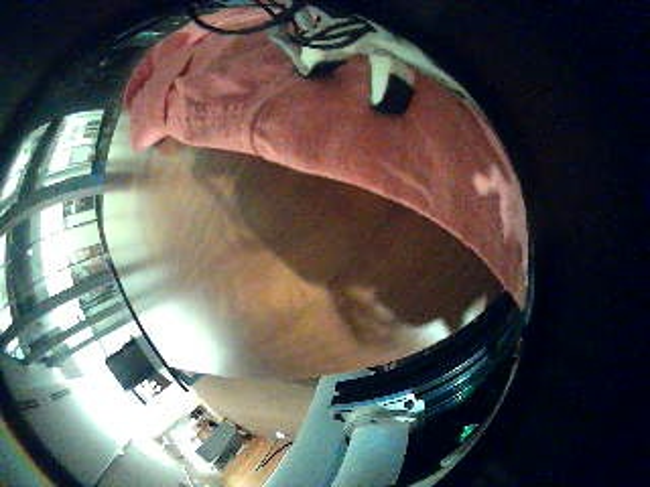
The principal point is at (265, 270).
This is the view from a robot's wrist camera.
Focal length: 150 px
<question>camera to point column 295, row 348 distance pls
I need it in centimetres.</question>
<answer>about 9.1 centimetres</answer>
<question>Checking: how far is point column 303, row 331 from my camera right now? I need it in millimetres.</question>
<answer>about 84 millimetres</answer>
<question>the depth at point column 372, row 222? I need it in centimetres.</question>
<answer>about 5.0 centimetres</answer>
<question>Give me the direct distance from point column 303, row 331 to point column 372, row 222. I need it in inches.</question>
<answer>about 2.7 inches</answer>
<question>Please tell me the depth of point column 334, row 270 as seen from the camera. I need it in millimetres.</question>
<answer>about 65 millimetres</answer>
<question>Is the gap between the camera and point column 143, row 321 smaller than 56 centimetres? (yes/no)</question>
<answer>yes</answer>
